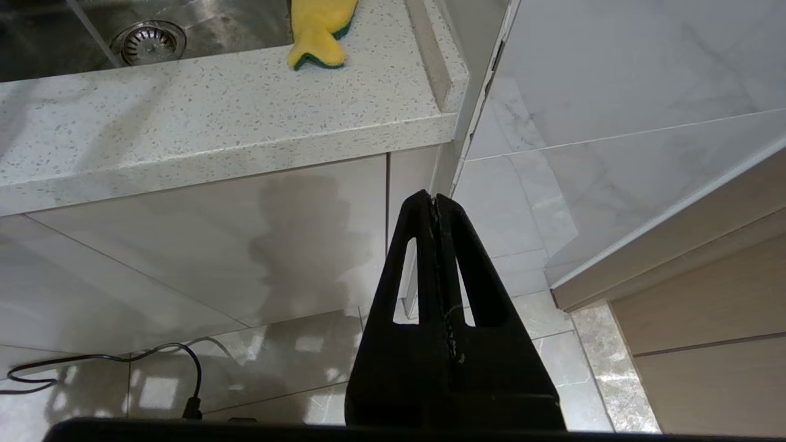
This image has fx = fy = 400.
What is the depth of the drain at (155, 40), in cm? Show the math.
Real span ~ 11.0 cm
Edges: (112, 47), (184, 36)
Span in pixels = sqrt((184 - 112)**2 + (47 - 36)**2) = 73 px
Depth = focal length * real span / span in pixels = 400 * 11.0 / 73 = 60.3 cm
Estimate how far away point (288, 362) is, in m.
0.991
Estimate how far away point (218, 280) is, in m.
0.621
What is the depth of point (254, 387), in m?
0.980
